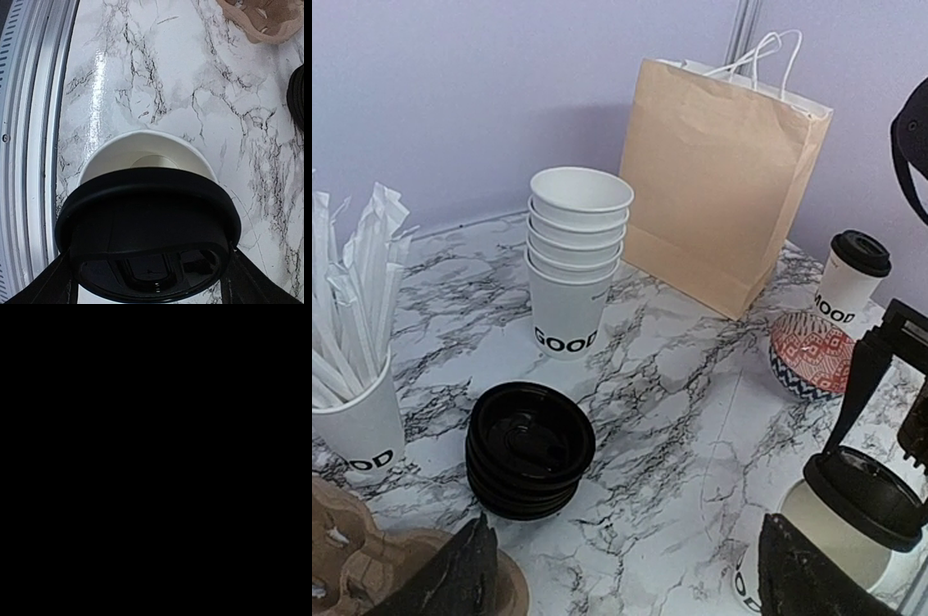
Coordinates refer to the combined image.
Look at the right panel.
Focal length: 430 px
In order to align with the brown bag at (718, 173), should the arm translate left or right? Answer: Right
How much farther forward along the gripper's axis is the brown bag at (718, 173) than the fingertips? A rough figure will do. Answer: 42cm
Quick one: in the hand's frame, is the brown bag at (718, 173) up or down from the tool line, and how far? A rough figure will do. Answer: 4cm up
